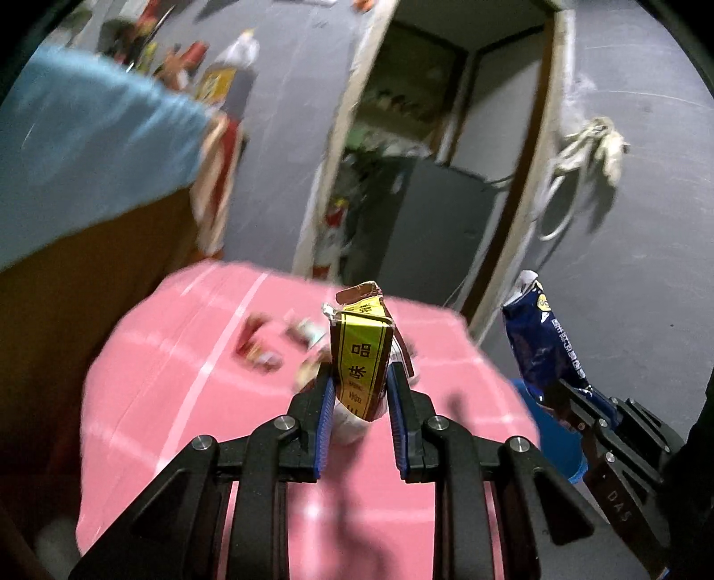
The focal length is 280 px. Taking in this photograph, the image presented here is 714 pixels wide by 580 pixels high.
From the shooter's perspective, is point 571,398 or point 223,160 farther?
point 223,160

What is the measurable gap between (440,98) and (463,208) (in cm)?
122.5

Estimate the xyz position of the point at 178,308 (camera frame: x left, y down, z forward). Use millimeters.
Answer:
(197, 8, 252)

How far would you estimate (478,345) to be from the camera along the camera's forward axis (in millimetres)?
1051

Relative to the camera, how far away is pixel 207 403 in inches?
7.27

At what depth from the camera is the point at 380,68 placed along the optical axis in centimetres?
147.9

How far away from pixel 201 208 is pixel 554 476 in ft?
1.720

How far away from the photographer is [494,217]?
1200mm

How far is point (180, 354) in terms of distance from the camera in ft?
0.679

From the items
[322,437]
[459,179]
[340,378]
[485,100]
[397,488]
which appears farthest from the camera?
[485,100]

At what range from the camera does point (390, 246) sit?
117.2 cm

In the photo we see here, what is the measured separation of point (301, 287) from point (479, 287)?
83.9cm

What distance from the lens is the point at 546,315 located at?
0.144m

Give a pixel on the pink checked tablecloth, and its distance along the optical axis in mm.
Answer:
(188, 393), 182 mm

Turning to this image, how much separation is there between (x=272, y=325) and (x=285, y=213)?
47.7 cm

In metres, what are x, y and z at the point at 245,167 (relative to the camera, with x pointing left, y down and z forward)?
(0.297, -0.348, 0.611)

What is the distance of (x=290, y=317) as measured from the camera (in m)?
0.343

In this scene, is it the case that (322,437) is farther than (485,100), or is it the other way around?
(485,100)
